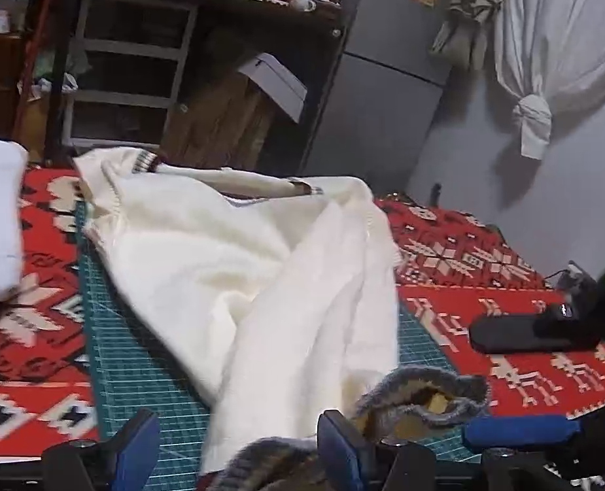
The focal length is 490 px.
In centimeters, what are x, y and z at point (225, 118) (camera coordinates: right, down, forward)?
(-27.2, -47.2, 173.3)

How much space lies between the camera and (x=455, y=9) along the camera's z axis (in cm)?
158.5

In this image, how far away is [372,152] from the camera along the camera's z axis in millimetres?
1950

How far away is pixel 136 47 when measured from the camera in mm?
1705

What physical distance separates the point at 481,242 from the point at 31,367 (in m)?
0.636

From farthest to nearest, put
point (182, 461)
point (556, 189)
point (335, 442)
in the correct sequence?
point (556, 189), point (182, 461), point (335, 442)

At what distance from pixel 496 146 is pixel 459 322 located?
4.810ft

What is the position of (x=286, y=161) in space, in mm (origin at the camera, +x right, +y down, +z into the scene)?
(-58, -332, 1914)

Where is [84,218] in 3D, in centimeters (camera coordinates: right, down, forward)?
(-20.3, -2.9, 42.4)

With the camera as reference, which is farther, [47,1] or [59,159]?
[59,159]

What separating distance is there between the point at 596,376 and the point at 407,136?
1.602 meters

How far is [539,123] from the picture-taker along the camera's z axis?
1.454 m

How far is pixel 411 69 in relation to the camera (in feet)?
5.875

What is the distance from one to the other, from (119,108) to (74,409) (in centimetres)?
181.0

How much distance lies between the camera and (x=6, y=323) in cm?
27.8

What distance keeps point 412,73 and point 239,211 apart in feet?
5.058

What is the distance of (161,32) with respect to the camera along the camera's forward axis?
173.4cm

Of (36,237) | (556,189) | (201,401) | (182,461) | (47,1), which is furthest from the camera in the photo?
(556,189)

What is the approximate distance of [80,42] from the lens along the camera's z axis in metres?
1.586

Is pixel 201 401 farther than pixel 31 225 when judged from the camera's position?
No

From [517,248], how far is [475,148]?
43.8 cm

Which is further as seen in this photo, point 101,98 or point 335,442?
point 101,98

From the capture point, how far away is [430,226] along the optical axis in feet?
2.269
